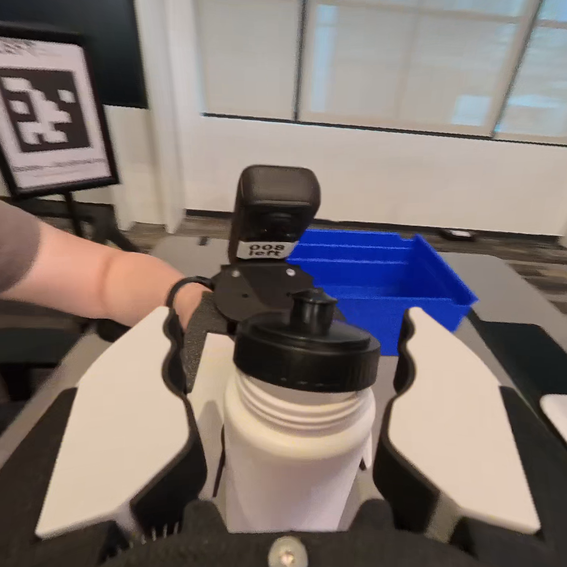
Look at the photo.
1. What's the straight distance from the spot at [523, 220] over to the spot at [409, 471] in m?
A straight line from the spot at [523, 220] to the spot at [409, 471] would be 3.7 m long.
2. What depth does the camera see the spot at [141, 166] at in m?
The range from the camera to the spot at [141, 166] is 2.7 m.
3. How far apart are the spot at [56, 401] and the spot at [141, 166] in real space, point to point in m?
The 3D distance between the spot at [56, 401] and the spot at [141, 166] comes to 2.9 m.
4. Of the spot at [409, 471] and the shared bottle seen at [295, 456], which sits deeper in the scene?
Comparing the shared bottle seen at [295, 456] and the spot at [409, 471], the more distant object is the shared bottle seen at [295, 456].
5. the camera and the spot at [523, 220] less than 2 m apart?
No
